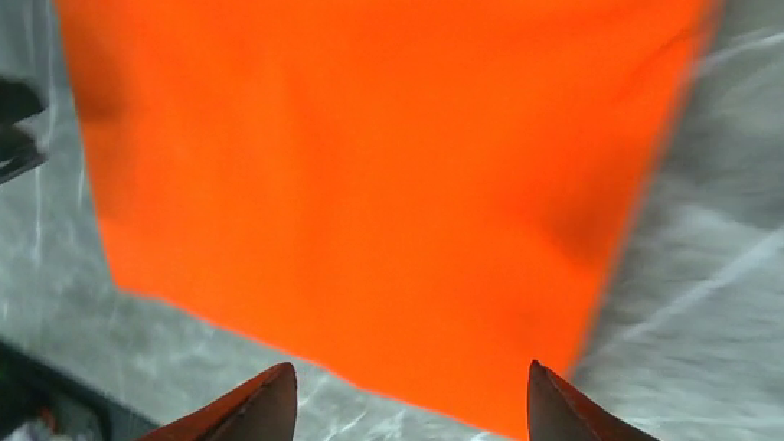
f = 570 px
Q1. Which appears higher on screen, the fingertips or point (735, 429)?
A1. The fingertips.

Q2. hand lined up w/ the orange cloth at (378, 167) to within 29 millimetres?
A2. Yes.

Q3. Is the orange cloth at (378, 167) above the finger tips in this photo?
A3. Yes.

